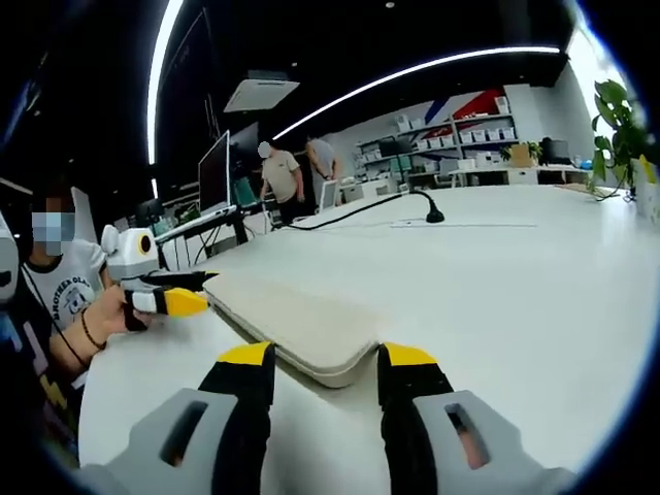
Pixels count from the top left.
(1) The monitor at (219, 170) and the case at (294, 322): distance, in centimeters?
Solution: Approximately 64.0 cm.
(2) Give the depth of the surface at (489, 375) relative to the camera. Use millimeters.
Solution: Approximately 78 mm.
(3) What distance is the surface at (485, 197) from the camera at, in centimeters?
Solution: Approximately 49.3 cm.
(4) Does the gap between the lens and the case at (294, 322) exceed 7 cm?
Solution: Yes.
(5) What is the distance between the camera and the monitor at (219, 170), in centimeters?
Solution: Approximately 60.8 cm.
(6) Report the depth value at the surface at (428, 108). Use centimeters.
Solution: Approximately 380.3 cm.
